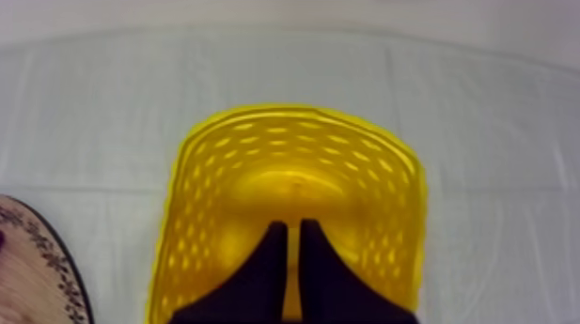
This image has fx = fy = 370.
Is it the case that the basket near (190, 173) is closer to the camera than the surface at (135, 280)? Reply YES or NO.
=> YES.
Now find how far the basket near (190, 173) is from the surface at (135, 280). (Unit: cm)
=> 14.0 cm.
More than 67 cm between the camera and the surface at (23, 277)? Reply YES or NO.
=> NO.
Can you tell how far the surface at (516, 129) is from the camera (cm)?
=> 39.3 cm.
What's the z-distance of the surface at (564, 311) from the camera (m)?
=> 0.319 m.
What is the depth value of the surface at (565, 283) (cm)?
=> 33.1 cm.
